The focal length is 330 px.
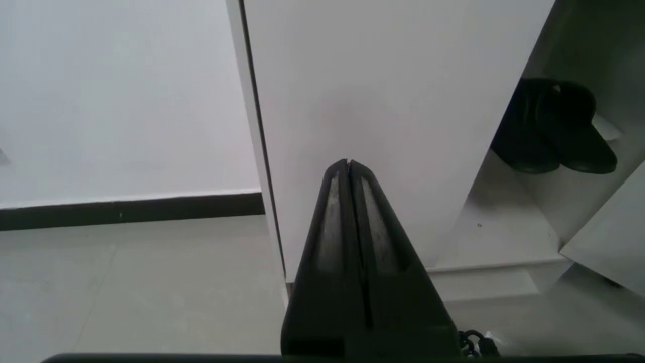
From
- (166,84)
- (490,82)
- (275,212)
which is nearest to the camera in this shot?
(490,82)

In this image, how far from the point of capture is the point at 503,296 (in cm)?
61.8

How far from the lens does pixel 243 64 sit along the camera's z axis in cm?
25.5

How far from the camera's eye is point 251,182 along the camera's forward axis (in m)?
0.704

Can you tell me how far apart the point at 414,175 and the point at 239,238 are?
46.4 cm

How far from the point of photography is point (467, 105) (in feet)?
1.018

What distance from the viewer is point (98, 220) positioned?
73.1 cm

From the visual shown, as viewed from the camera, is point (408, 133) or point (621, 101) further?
point (621, 101)

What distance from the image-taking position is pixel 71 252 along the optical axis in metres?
0.699

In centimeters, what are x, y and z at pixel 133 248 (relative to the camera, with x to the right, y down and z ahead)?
(-39.6, 13.9, 70.1)

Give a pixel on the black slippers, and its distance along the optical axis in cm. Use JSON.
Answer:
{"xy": [554, 131], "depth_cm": 42.2}

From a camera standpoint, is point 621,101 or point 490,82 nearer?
point 490,82

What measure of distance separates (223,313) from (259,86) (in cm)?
47.9

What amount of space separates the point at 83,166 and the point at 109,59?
0.809ft

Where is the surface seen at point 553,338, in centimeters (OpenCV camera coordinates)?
(40.9, 27.4, 58.0)

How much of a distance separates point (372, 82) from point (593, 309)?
0.652m

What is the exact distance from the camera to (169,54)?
0.518m

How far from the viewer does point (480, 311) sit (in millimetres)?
611
